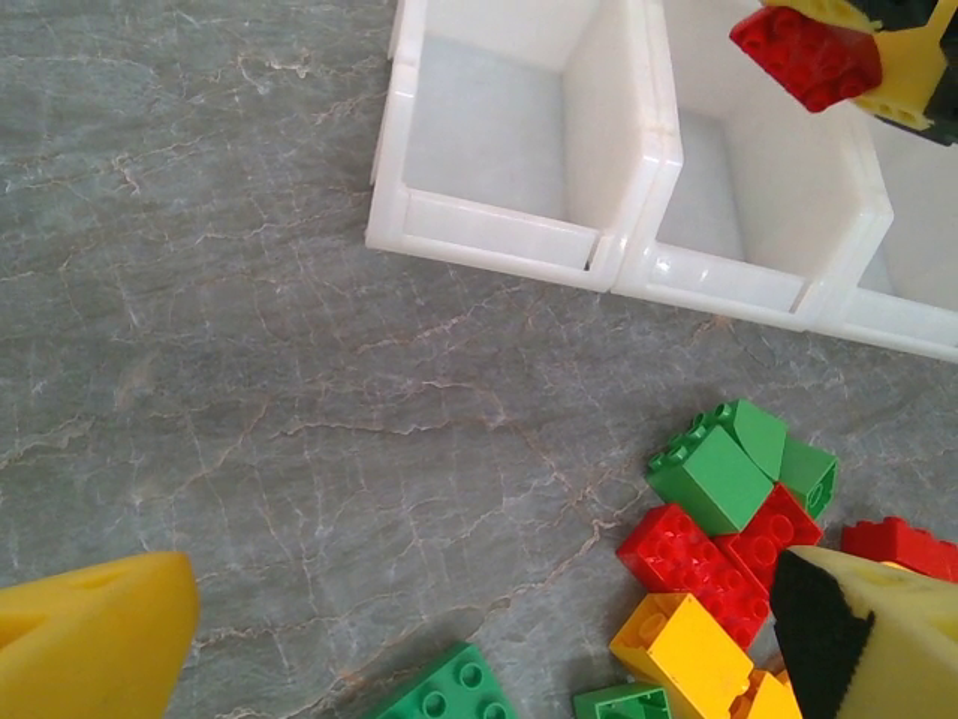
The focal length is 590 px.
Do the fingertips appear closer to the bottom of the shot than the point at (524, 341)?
Yes.
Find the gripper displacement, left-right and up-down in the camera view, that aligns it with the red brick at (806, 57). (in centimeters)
Adjust 13.9 centimeters right and 8.0 centimeters up.
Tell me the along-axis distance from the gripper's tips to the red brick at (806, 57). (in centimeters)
21.5 centimeters from the fingertips.
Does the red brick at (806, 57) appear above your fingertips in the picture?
Yes.
